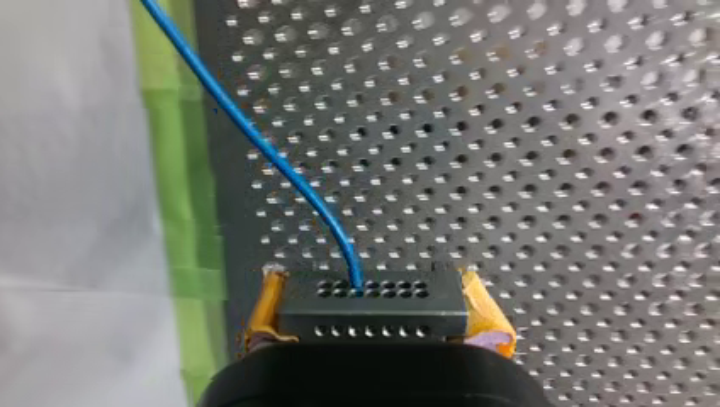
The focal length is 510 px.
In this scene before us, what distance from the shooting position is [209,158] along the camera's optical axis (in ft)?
1.105

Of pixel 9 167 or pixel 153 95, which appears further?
pixel 9 167

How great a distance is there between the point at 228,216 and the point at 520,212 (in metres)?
0.192

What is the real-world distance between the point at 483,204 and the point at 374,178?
6.9 cm

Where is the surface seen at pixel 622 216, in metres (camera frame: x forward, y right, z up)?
(0.302, 0.153, 0.001)

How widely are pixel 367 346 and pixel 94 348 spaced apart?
0.417 meters

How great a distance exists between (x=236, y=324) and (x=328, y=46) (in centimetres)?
21.3

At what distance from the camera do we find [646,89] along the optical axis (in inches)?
10.80

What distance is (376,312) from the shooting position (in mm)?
109

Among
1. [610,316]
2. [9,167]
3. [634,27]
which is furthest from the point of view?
[9,167]

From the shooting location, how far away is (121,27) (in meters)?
0.318

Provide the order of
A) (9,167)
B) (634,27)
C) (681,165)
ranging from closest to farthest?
(634,27)
(681,165)
(9,167)

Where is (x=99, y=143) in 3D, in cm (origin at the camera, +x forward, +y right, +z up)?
(35.4, -18.1, 5.2)

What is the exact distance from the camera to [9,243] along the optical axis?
0.416m

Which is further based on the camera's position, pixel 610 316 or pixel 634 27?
pixel 610 316

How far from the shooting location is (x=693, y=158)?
28.3 cm

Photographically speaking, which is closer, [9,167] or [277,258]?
[277,258]

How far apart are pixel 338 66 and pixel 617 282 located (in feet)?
0.704

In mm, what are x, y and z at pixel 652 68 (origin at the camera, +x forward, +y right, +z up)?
(270, 153, 79)

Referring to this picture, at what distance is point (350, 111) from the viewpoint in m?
0.308

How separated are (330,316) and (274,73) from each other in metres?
0.232

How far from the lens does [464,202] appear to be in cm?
31.6

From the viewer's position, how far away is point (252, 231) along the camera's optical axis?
0.351m
